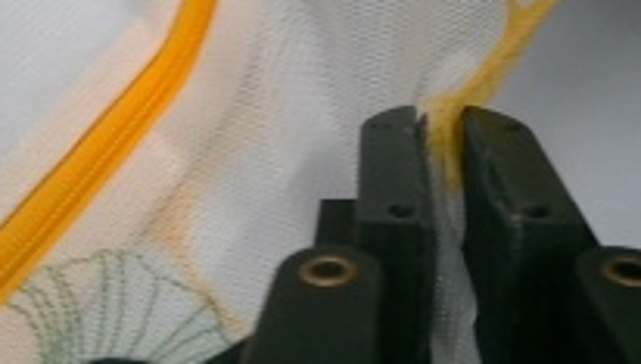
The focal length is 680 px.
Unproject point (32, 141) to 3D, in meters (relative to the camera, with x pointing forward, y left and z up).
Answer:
(0.119, 0.049, 0.007)

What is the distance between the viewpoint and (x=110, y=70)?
0.115 meters

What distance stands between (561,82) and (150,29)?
74mm

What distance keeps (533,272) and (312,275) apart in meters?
0.025

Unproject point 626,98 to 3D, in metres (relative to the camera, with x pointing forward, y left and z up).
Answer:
(0.113, -0.053, 0.014)

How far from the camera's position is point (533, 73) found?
0.117 m

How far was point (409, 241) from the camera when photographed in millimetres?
76

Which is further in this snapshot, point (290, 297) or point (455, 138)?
point (455, 138)

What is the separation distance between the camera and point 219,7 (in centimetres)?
13.2

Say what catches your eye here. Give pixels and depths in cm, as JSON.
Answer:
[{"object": "laundry bag", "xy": [20, 66], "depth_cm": 12.8}]

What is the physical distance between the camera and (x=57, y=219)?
0.367 ft

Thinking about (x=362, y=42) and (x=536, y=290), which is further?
(x=362, y=42)

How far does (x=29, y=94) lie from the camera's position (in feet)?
0.409

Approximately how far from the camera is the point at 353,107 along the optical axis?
4.53 inches

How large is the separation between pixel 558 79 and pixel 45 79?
0.093 meters

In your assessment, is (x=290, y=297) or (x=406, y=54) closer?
(x=290, y=297)

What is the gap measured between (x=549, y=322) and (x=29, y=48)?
0.348 feet

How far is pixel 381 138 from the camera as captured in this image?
9.5 centimetres
